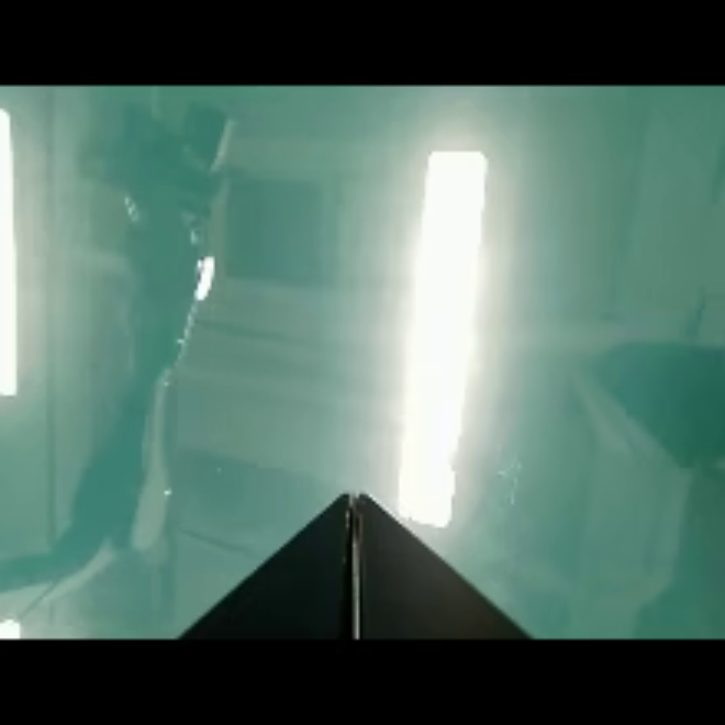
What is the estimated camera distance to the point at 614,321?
24.0 cm

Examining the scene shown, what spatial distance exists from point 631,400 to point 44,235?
0.822 ft

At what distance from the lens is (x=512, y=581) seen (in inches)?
10.49

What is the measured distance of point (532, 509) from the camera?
259 millimetres

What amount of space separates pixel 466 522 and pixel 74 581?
20.5cm

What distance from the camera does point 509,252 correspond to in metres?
0.249

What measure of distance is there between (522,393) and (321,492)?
0.088 m

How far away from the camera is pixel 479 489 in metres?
0.265

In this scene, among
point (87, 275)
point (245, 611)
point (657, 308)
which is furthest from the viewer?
point (87, 275)

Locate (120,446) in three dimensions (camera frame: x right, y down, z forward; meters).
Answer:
(-0.108, 0.037, 0.330)

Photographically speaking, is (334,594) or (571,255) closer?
(334,594)

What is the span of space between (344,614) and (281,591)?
0.095 ft

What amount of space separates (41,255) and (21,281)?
0.057 ft

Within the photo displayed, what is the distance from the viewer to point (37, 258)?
0.333 metres

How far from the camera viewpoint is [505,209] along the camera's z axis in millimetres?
247

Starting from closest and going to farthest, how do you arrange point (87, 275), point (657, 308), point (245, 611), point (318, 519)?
point (245, 611), point (318, 519), point (657, 308), point (87, 275)

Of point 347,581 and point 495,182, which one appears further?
point 495,182

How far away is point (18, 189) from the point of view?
13.05 inches

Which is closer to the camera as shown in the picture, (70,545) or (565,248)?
(565,248)

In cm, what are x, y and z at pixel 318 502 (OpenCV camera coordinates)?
(-1.7, 5.5, 29.3)

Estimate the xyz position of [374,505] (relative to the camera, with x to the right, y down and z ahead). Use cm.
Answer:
(0.2, 3.0, 15.7)

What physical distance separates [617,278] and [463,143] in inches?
2.56

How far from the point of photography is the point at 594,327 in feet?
0.794
